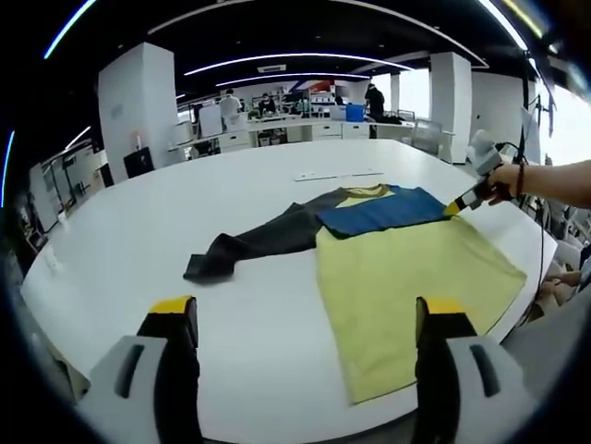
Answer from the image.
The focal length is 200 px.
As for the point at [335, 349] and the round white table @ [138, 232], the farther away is the round white table @ [138, 232].
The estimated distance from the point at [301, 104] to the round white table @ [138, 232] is 6080 millimetres.
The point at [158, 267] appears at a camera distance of 282 millimetres.
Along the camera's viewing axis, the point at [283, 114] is 5321 millimetres out.
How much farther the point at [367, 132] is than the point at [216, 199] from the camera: 1933 millimetres.
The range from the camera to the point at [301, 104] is 5320 millimetres.
